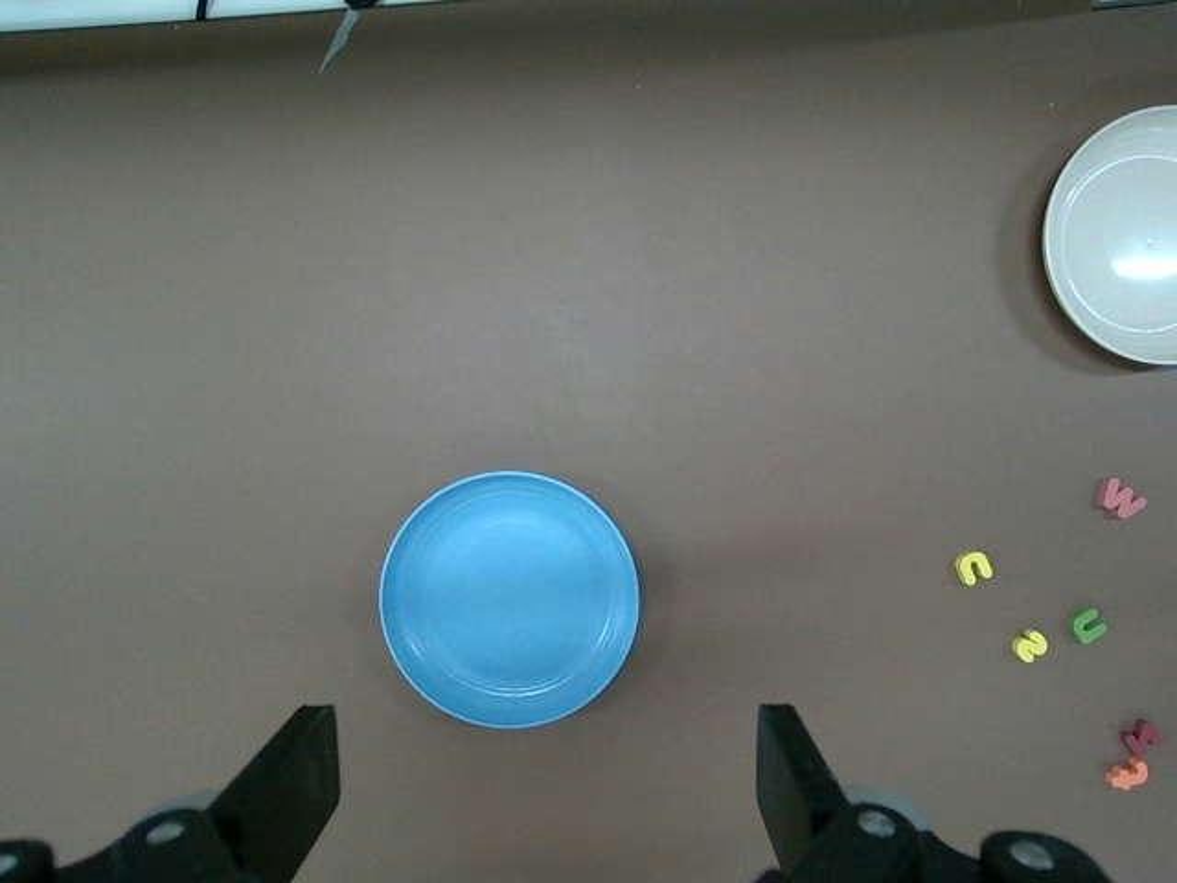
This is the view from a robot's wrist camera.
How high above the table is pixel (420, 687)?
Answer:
23 mm
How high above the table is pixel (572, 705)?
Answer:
18 mm
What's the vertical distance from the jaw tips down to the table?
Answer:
401 mm
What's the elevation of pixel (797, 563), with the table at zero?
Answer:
0 mm
